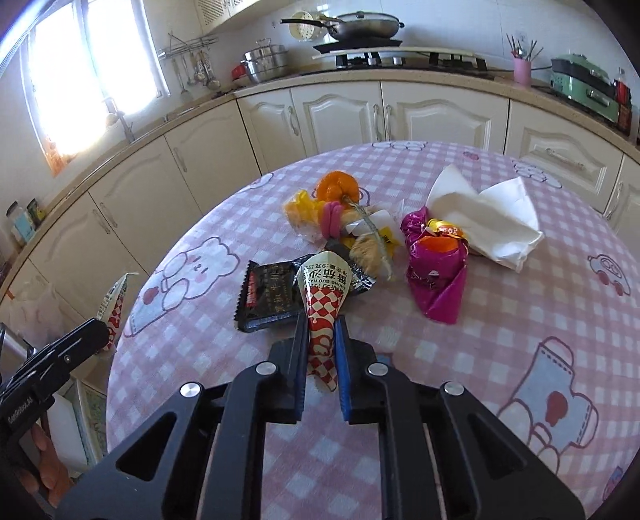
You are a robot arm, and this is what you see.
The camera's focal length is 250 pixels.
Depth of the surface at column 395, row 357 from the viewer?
13 centimeters or so.
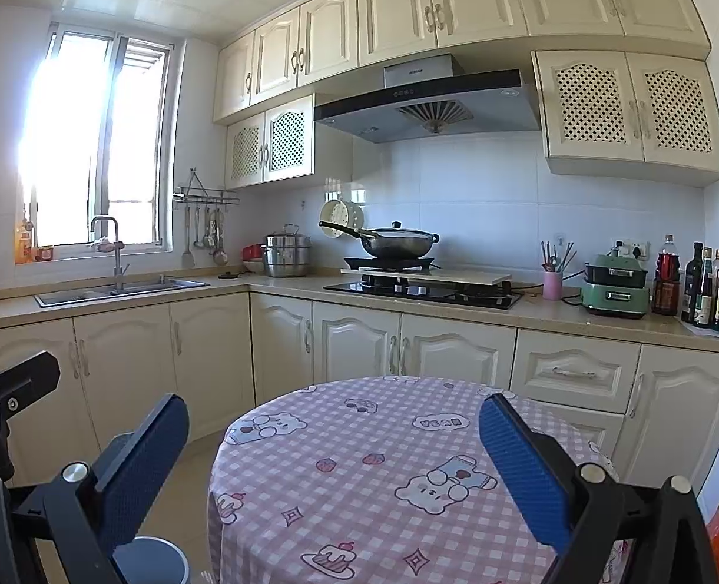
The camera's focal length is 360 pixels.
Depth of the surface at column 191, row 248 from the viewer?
202 centimeters or so.
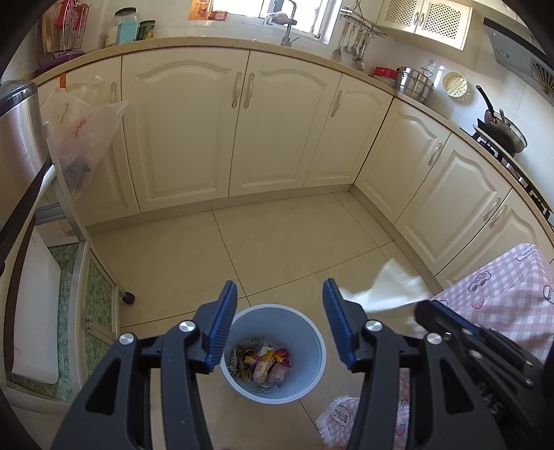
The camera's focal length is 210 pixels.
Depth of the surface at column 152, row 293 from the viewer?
68 centimeters or so.
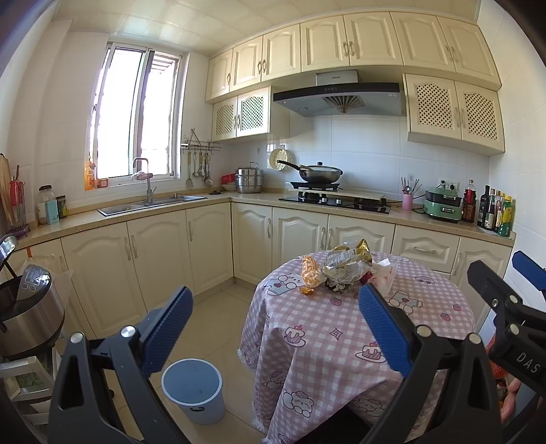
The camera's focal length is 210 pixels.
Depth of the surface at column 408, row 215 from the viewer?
110 centimeters or so.
